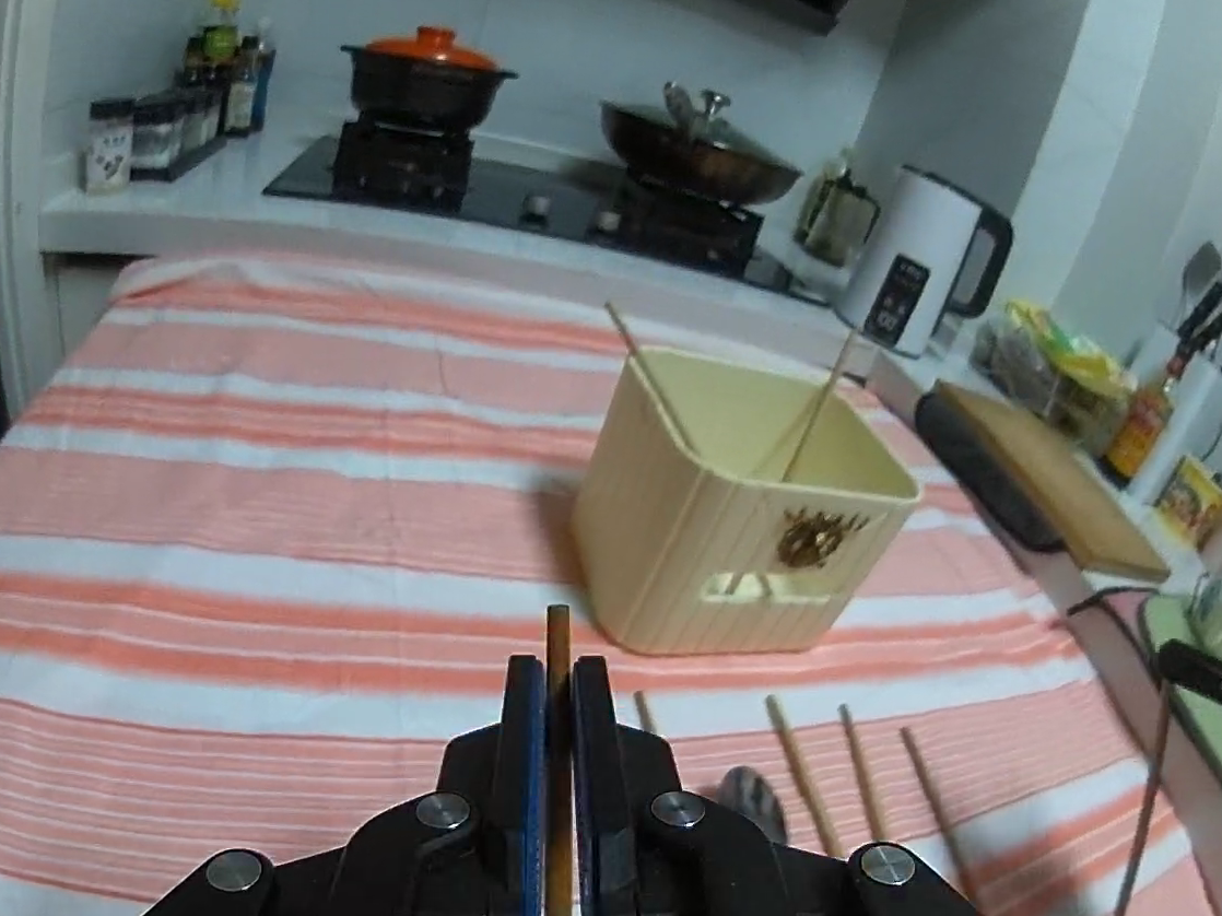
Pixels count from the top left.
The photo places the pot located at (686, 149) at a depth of 0.786 metres.
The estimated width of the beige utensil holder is 0.178 metres.
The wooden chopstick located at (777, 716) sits 0.347 metres from the camera.
